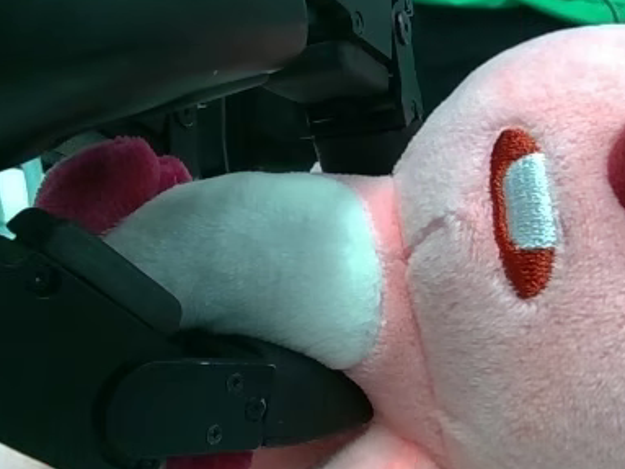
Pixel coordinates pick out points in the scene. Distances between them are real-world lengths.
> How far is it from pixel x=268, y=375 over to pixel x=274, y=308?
11 mm
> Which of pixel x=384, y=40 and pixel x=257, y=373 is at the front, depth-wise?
Pixel x=257, y=373
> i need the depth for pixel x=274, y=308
105 mm
